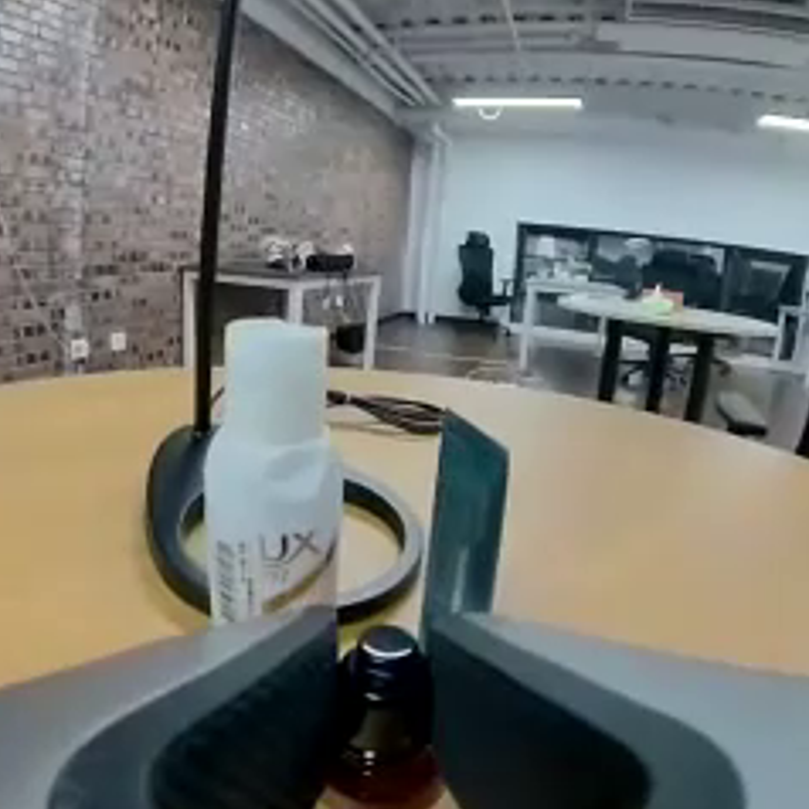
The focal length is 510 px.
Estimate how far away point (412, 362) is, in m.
4.02
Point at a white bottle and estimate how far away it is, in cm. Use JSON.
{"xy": [273, 484], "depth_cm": 13.0}
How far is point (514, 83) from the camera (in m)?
4.76
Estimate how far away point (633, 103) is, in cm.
449.1
